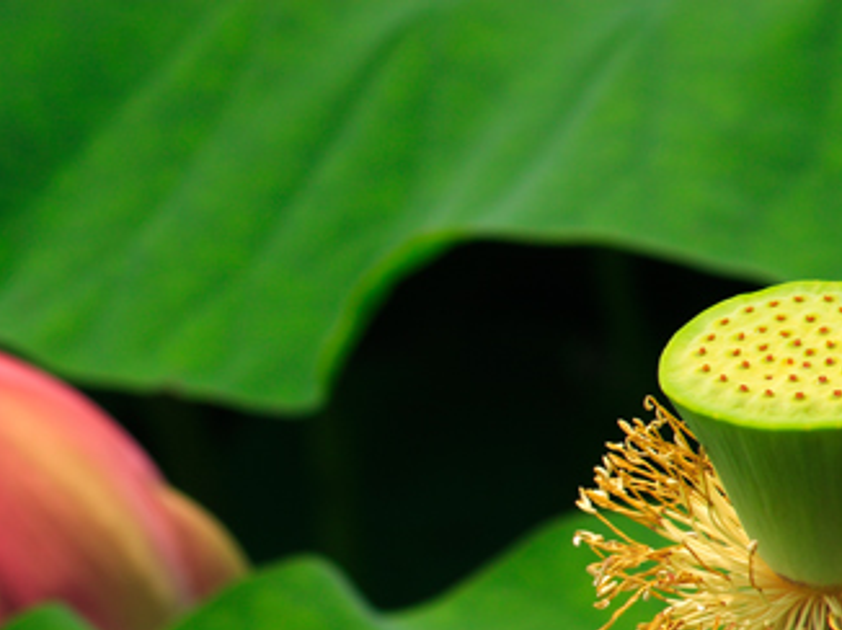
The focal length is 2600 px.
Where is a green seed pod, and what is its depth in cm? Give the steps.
Location: (807, 416)
Edges: (783, 285), (838, 587)
Size in the image = √((838 − 783)² + (587 − 285)²) = 307 px
Actual size ≈ 3.6 cm
Distance from the camera = focal length × actual size ÷ size in the image = 2600 × 3.6 ÷ 307 = 30.5 cm
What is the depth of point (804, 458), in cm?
29.5
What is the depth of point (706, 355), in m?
0.308
